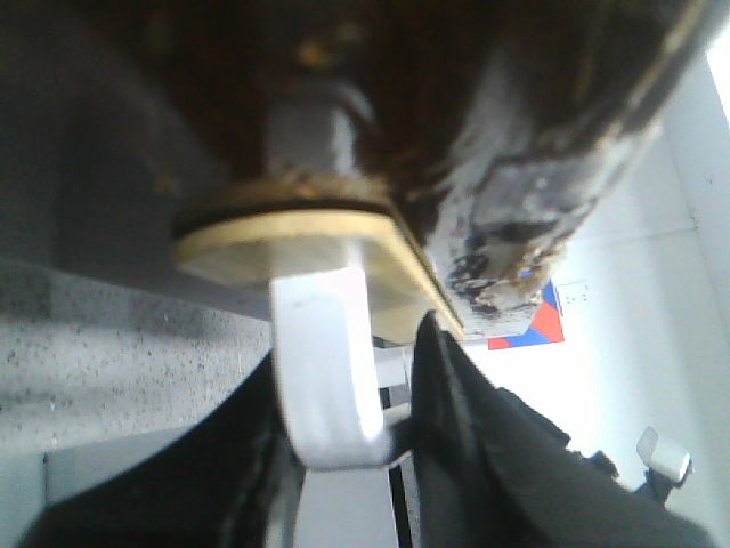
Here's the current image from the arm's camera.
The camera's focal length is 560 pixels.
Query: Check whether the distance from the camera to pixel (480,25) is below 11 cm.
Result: Yes.
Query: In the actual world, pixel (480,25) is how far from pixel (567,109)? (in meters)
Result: 0.019
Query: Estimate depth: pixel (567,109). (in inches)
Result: 2.5
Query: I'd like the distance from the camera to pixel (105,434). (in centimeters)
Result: 23.9
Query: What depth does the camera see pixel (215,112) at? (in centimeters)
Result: 5.7
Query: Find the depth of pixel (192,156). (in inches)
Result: 2.5
